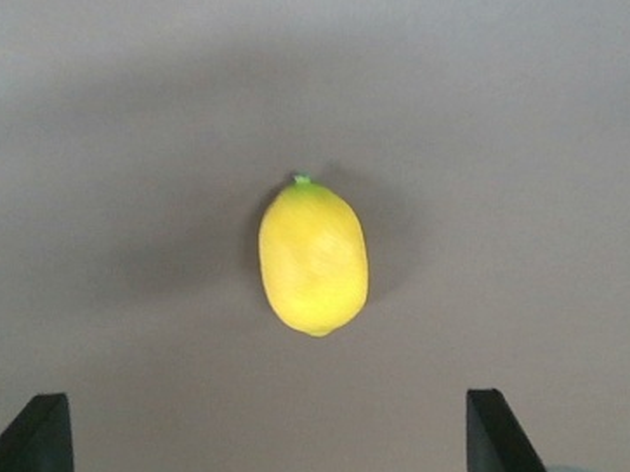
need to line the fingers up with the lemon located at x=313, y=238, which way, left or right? right
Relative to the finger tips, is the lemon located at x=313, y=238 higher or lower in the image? higher
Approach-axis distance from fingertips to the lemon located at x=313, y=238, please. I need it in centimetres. 19.8 cm
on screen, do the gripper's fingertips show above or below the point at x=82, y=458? above
